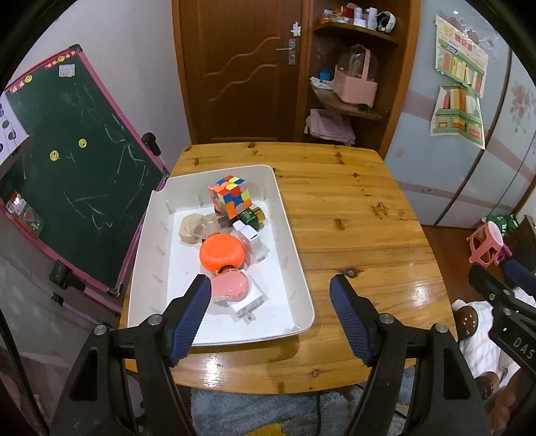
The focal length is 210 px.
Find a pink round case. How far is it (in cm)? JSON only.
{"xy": [231, 285], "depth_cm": 28.9}
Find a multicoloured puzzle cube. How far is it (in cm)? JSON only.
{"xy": [230, 196], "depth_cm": 35.5}
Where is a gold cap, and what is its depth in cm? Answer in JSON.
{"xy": [260, 214], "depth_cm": 39.5}
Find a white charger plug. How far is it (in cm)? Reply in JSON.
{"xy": [249, 303], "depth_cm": 29.1}
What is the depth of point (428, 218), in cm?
120.9
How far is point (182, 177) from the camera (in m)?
0.388
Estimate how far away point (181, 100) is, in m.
1.243
